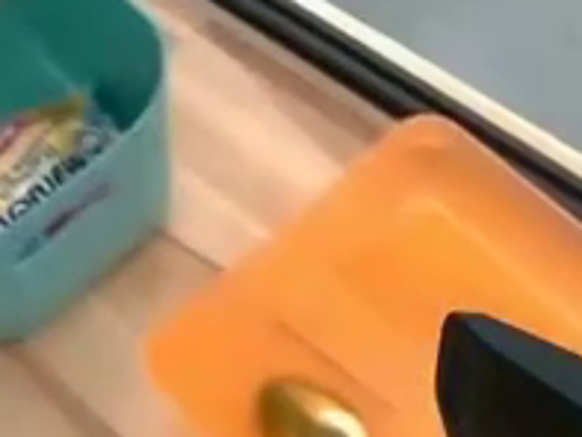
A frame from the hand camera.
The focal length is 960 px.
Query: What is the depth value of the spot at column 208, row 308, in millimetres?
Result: Approx. 465 millimetres.
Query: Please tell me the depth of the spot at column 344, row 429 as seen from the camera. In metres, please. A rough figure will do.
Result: Approx. 0.46 metres.
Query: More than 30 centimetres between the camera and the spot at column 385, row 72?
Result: Yes.
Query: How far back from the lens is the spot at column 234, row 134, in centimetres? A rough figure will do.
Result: Approx. 56 centimetres.
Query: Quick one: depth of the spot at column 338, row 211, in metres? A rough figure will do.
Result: Approx. 0.48 metres.
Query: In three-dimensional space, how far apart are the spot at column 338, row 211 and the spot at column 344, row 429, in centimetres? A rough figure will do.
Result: Approx. 10 centimetres.
